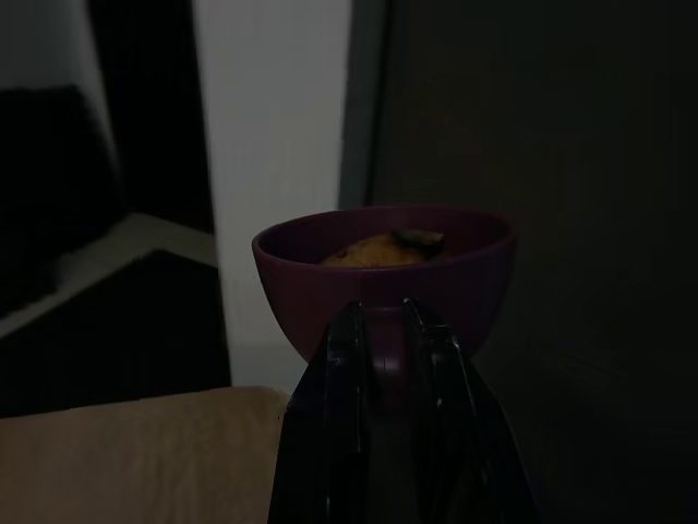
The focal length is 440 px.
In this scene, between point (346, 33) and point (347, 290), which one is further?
point (346, 33)

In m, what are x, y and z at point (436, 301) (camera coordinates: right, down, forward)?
(0.023, 0.010, 0.117)

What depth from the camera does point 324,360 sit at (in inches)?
3.13

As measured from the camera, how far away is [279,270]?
0.129 m

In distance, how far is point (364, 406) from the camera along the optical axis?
70 mm

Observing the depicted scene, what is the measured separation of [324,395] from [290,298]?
62 millimetres

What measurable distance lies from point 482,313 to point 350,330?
0.197 ft

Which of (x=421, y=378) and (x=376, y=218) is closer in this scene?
(x=421, y=378)

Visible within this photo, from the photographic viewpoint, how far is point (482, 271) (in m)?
0.124

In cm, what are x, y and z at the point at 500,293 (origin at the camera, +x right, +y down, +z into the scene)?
(4.9, 1.0, 14.1)

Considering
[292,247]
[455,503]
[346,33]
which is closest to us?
[455,503]

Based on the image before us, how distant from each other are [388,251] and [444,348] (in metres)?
0.109

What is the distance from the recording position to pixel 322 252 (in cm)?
21.5

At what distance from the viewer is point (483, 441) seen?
0.212 ft

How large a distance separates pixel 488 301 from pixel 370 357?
51 mm

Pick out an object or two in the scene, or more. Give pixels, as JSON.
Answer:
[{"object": "bowl", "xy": [381, 268]}]

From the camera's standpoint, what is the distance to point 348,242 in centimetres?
22.0

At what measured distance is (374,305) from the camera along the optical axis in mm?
112
